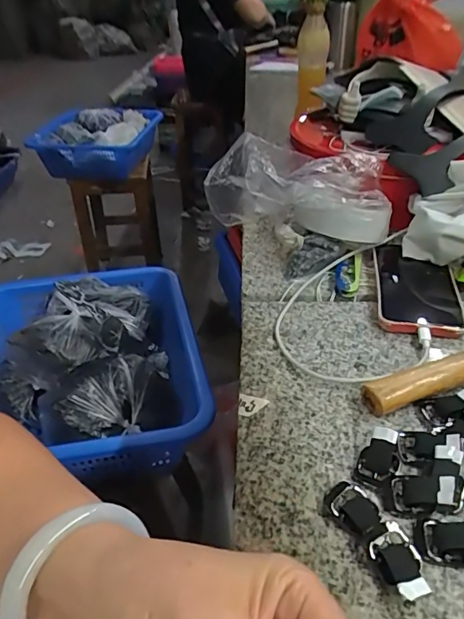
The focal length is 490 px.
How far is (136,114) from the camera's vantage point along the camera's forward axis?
1897 mm

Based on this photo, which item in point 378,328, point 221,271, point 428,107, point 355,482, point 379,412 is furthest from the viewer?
point 221,271

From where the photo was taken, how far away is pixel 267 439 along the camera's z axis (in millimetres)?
330

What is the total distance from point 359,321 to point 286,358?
0.085m

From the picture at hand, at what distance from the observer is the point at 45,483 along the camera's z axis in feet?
0.860

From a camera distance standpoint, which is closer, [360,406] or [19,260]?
[360,406]

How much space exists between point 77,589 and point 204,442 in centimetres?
61.6

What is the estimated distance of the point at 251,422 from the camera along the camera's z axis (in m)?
0.343

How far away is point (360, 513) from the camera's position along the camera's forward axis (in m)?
0.278

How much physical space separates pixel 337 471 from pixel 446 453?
0.067m

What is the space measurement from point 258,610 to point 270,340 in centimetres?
26.5

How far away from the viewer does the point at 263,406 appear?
1.171 ft

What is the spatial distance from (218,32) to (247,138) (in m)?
2.019

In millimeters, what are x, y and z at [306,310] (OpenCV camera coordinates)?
(70, 1, 454)

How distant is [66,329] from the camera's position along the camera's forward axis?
70.5 centimetres

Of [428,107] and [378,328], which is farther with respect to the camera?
[428,107]

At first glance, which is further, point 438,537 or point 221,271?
point 221,271

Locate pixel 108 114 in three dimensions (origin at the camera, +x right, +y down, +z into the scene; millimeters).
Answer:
(-447, -706, 1803)

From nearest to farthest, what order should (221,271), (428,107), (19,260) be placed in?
(428,107), (221,271), (19,260)

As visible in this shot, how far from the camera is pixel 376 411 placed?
13.31 inches

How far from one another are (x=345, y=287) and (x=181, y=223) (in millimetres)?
2219

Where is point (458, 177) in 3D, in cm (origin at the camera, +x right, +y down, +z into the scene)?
(24.0, -14.0, 51.5)

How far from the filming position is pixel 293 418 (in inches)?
13.59
